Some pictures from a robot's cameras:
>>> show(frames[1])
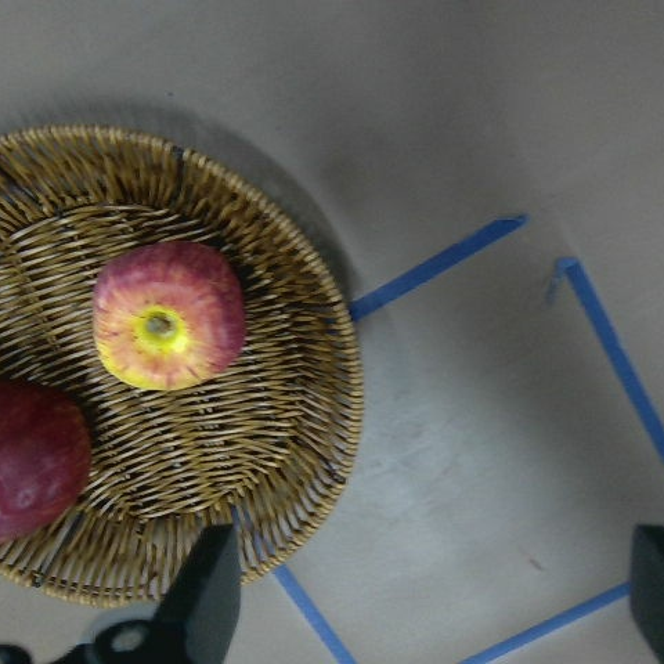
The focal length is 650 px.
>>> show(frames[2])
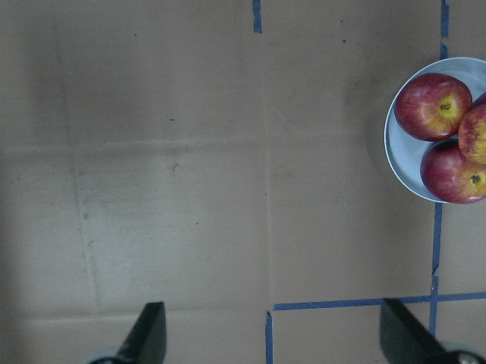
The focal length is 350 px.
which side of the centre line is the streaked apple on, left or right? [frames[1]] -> left
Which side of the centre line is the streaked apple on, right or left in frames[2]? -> right
